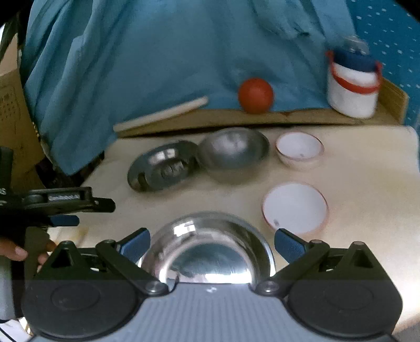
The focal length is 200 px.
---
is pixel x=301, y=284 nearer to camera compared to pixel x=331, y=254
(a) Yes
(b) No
a
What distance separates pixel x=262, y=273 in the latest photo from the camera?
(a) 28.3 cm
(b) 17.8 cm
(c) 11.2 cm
b
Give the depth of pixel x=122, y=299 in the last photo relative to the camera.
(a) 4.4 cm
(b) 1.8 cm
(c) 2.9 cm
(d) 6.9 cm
a
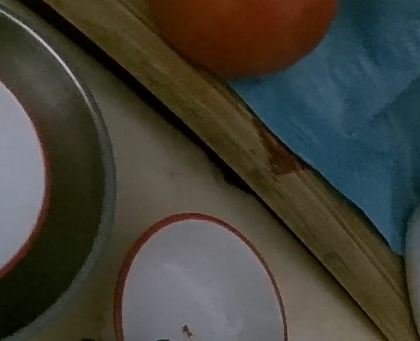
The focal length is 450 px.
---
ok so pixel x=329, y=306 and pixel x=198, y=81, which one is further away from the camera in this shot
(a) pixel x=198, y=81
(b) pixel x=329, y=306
b
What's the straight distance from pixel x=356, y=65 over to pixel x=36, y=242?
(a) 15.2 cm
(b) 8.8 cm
a
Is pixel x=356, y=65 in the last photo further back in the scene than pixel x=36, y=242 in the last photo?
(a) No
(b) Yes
b
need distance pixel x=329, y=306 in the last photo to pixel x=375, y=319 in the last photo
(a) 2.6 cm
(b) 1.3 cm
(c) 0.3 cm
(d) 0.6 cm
a
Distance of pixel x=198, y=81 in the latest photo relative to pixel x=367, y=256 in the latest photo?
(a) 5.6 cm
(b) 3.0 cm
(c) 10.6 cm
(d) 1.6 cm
c
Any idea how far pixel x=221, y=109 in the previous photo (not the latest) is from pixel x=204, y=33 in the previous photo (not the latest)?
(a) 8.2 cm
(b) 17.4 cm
b
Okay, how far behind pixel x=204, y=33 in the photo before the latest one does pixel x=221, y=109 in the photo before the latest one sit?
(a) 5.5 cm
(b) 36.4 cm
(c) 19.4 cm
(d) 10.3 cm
d
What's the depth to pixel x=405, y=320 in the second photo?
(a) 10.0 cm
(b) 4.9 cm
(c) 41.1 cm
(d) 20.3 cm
d
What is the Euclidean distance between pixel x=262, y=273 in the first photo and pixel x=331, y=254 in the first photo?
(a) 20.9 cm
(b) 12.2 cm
b
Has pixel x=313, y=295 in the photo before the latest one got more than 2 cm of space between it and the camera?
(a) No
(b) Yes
b
